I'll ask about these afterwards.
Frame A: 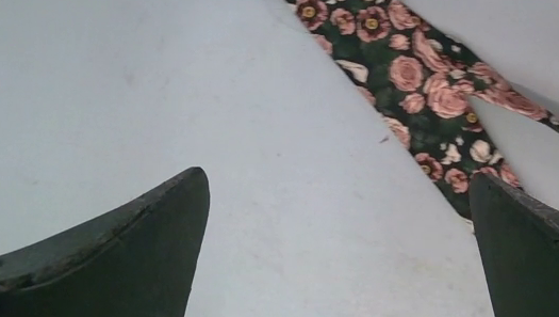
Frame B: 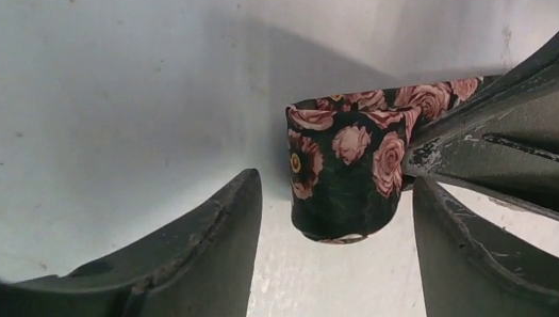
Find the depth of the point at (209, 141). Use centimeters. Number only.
15.6
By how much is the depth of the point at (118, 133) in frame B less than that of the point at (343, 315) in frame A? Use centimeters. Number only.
18.9
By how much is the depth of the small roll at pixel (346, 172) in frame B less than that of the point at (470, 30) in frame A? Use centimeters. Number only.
16.7
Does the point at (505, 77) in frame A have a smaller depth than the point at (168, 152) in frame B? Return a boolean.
false
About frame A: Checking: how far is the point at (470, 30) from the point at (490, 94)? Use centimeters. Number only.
5.0
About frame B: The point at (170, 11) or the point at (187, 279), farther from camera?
point at (170, 11)
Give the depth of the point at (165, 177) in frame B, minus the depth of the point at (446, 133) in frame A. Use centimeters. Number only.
-15.3
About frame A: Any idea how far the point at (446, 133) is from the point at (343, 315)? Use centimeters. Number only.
14.7
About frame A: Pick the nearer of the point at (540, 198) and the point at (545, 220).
point at (545, 220)
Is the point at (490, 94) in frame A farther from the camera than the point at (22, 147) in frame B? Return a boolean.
true
